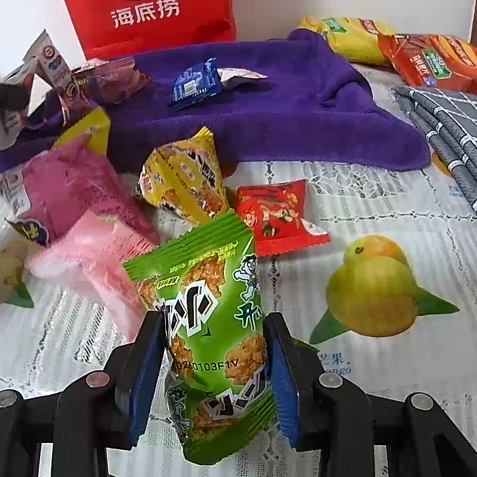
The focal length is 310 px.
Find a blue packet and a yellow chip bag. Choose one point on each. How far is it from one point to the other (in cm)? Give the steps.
Blue packet: pixel (198, 84), depth ≈ 27.7 cm
Yellow chip bag: pixel (181, 175), depth ≈ 14.3 cm
Difference across the image ≈ 12.2 cm
Depth difference = 27.7 - 14.3 = 13.4 cm
Straight-line distance = sqrt(difference across the image^2 + depth difference^2) = sqrt(12.2^2 + 13.4^2) = 18.1 cm
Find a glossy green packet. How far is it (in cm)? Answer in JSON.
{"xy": [201, 279], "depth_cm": 10.2}
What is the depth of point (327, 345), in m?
0.132
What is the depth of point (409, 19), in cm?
36.7
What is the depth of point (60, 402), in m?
0.064
